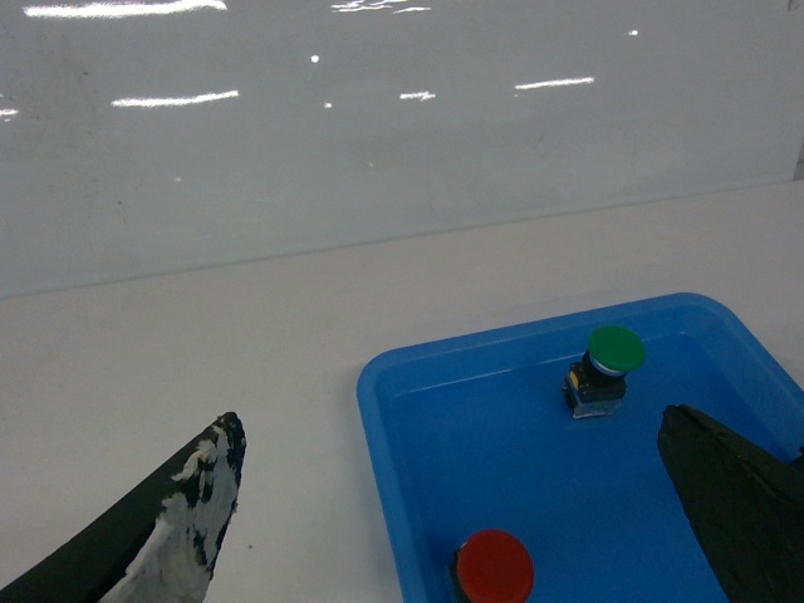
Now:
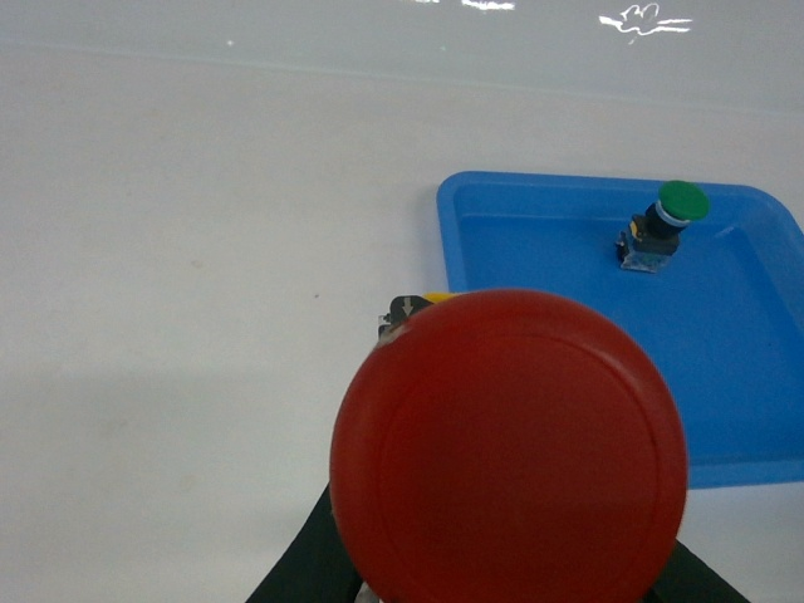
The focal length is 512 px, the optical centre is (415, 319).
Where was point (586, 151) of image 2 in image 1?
[514, 284]
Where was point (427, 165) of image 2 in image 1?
[349, 342]
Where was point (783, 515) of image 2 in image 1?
out of view
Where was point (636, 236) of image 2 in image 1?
[579, 388]
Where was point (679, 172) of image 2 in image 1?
[614, 285]
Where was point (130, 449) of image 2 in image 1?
out of view
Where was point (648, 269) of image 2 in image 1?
[604, 413]
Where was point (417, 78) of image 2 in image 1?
[329, 243]
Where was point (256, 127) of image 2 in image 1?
[164, 341]
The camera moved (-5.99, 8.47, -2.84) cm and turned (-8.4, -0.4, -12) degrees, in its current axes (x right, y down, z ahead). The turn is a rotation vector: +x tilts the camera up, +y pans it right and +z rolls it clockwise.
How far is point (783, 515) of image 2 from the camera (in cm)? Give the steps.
Same point in image 1: out of view, so can't triangulate
Estimated depth ~ 33.9 cm
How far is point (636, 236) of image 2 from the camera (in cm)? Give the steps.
Same point in image 1: (579, 388)
Lens distortion: small
Without the rotation = (579, 388) rotated by (8.4, 0.4, 12) degrees = (571, 346)
Parallax in y = 346 - 236 = 110 px
Pixels from centre = 346 - 319 = 27 px
Depth = (focal length * move down - pixels from centre * move ahead) / parallax = (512 * 8.47 - 27 * (-2.84)) / 110 = (4336.64 - (-76.68)) / 110 = 4413.32 / 110 = 40.1 cm
